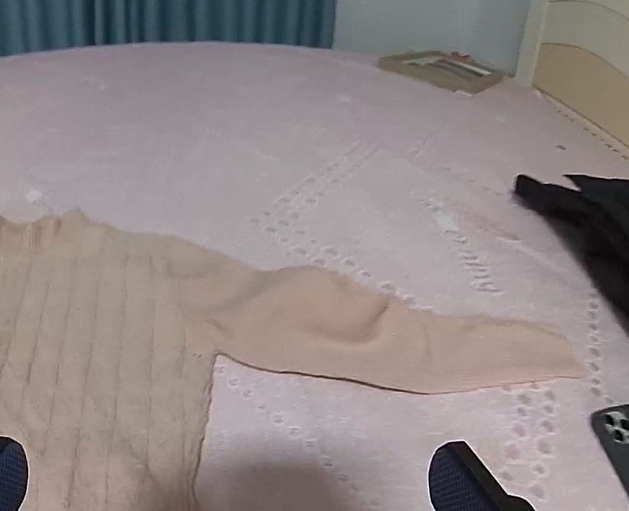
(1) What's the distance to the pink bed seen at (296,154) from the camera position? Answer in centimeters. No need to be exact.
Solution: 72 centimeters
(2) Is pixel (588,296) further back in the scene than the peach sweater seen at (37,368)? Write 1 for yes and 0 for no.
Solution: 1
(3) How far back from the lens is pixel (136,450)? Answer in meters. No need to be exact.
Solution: 0.27 meters
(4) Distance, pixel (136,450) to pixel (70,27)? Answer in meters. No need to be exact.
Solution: 2.11 meters
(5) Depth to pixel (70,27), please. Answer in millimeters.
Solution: 1749 millimeters
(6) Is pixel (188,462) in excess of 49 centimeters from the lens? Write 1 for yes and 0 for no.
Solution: 0
